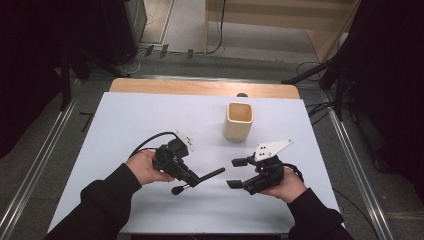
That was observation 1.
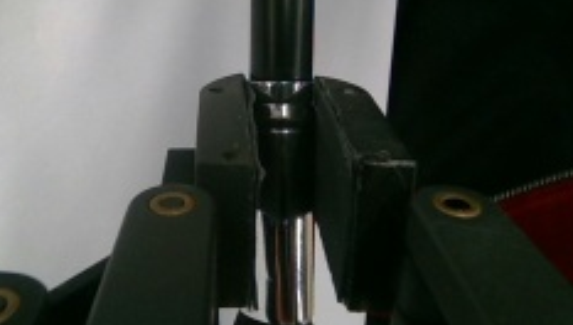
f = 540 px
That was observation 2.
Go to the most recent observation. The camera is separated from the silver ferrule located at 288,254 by 9.3 cm.
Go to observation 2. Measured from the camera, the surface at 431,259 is 6.7 cm away.
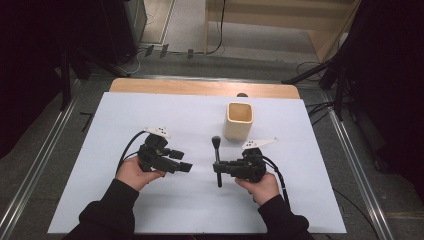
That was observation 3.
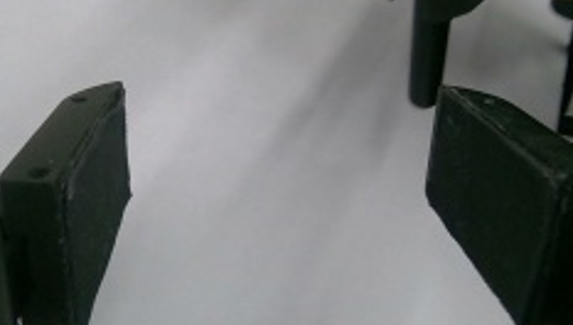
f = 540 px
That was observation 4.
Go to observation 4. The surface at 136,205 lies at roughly 17.5 cm from the camera.
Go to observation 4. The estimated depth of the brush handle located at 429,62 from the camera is 17.7 cm.
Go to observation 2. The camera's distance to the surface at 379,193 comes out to 7.4 cm.
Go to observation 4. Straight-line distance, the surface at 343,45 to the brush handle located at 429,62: 8.6 cm.
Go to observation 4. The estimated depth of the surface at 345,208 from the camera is 22.4 cm.
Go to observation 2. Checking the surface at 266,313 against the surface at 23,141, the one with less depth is the surface at 266,313.
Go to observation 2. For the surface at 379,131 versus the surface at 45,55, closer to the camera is the surface at 379,131.
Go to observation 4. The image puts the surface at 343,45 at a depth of 25.8 cm.
